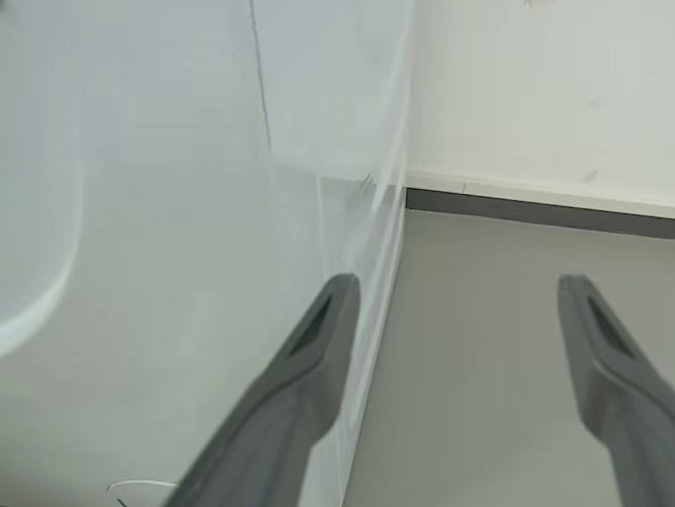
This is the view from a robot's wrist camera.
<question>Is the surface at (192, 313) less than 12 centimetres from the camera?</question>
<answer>No</answer>
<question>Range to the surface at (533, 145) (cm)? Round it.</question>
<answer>78 centimetres</answer>
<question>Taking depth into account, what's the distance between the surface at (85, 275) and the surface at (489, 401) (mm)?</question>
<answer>458 millimetres</answer>
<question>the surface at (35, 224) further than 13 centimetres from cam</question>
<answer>Yes</answer>
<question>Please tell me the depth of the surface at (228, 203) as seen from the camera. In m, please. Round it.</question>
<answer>0.22 metres</answer>
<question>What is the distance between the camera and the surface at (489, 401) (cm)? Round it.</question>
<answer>57 centimetres</answer>
